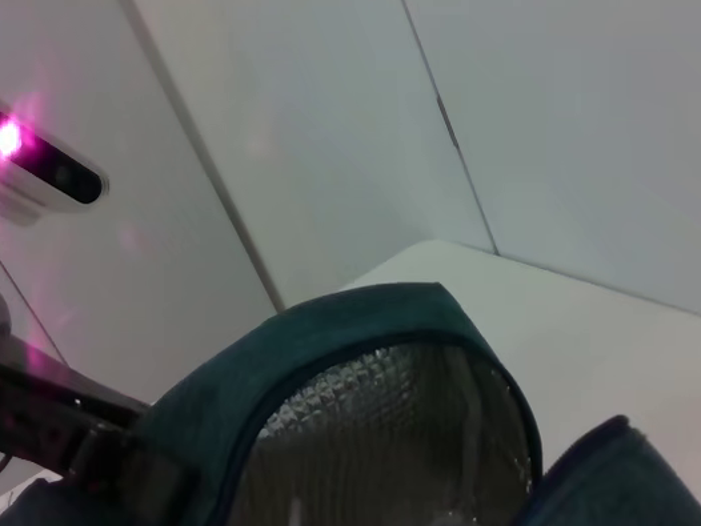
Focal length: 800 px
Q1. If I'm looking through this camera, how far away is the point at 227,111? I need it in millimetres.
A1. 1086 millimetres

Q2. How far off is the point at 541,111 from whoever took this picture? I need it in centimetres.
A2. 53.8 centimetres

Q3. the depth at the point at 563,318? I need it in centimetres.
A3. 57.5 centimetres

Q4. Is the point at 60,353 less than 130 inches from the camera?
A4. yep

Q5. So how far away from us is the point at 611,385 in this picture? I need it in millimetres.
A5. 498 millimetres

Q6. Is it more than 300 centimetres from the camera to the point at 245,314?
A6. nope

